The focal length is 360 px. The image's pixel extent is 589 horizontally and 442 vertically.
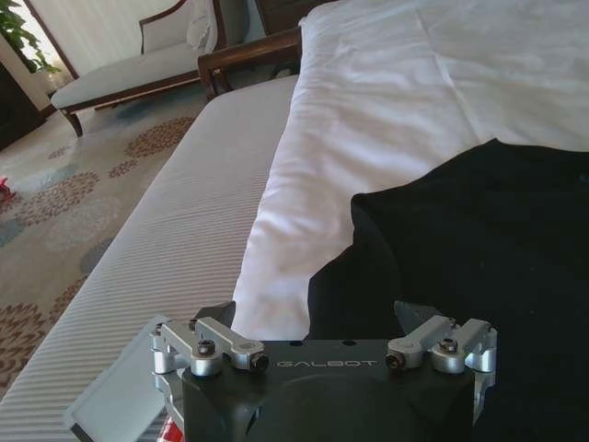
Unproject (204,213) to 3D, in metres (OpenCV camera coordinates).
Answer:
(-0.210, -0.030, 0.838)

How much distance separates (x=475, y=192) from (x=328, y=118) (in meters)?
0.329

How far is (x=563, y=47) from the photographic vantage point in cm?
57.0

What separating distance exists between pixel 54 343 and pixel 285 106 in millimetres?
916

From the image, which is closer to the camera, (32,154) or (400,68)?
(400,68)

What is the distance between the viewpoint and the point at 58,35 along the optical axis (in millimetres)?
3425

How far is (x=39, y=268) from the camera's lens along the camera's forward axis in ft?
5.714

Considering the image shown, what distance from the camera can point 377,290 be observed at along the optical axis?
287 millimetres

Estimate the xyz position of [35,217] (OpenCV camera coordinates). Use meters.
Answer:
(-1.594, -0.051, 2.203)

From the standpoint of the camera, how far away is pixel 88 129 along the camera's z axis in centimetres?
337.3

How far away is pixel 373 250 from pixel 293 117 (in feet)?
1.464

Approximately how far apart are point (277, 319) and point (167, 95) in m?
3.648

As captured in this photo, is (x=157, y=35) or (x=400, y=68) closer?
(x=400, y=68)

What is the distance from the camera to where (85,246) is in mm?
1777

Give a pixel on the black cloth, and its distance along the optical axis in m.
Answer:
(479,248), 0.310 m

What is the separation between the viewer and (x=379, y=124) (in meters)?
0.556

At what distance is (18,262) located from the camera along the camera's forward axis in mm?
1847

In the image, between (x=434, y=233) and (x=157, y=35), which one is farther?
(x=157, y=35)
